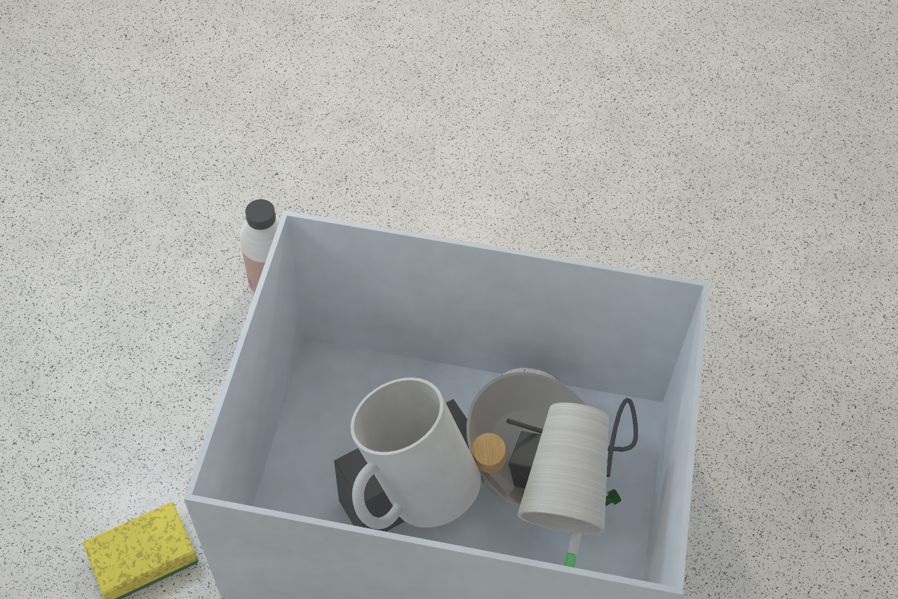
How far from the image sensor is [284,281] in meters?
1.16

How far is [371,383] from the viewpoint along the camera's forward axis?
1.27 m

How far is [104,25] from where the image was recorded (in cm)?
156.8

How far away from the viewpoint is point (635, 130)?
4.881 feet

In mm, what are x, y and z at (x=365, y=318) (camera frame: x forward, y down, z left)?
(1244, 19, 86)

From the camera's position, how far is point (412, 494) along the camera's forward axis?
1027 mm

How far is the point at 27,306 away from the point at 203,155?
278mm

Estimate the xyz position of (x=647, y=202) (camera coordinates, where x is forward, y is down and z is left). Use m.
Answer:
(1.424, -0.115, -0.236)

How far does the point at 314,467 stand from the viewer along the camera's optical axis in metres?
1.22

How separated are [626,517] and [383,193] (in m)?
0.48

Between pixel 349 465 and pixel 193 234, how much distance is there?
403 mm

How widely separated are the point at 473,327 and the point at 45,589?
484 millimetres

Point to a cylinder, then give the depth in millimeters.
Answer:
[489, 452], 1072 millimeters

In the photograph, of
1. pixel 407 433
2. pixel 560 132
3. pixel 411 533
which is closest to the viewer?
pixel 407 433

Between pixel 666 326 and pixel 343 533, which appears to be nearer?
pixel 343 533

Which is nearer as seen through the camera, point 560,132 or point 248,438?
point 248,438

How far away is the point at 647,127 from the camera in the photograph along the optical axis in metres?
1.49

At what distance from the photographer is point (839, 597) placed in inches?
45.53

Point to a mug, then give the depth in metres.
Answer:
(417, 470), 1.006 metres
